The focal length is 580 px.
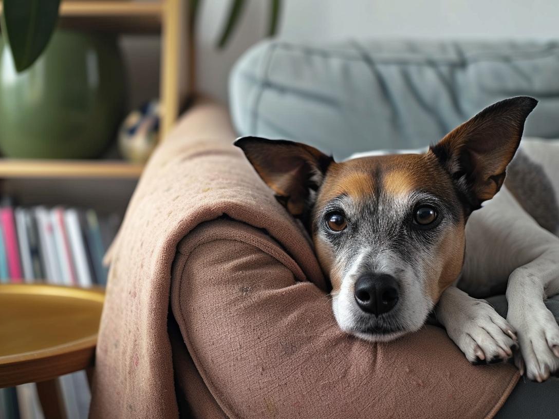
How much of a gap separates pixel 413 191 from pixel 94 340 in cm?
71

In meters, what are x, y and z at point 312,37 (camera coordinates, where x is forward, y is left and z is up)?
(2.62, -0.15, 0.78)

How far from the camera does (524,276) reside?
1.09 metres

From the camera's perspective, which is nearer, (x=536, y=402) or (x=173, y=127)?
(x=536, y=402)

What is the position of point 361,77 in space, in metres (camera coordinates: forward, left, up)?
(1.92, -0.27, 0.44)

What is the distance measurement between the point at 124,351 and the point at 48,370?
186 mm

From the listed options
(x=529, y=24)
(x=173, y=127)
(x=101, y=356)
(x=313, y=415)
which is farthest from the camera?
(x=529, y=24)

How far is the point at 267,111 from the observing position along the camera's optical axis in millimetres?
1902

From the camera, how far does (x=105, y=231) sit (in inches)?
85.1

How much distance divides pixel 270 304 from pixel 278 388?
0.43 feet

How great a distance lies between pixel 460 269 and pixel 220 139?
2.68ft

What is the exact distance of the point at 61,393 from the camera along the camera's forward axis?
1.97m

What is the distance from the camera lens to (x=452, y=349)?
95 centimetres

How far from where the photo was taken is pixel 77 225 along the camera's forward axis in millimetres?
2090

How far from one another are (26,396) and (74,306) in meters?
0.75

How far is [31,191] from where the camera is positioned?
8.57 feet

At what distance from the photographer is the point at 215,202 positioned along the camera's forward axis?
99 cm

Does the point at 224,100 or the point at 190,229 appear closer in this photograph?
the point at 190,229

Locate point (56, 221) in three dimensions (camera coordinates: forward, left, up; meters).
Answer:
(2.09, 0.81, -0.04)

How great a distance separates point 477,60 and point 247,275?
4.57ft

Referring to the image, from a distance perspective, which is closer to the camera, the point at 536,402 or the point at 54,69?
the point at 536,402

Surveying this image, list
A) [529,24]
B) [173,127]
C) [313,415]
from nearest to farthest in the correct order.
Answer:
[313,415], [173,127], [529,24]

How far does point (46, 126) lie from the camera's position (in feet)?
6.84
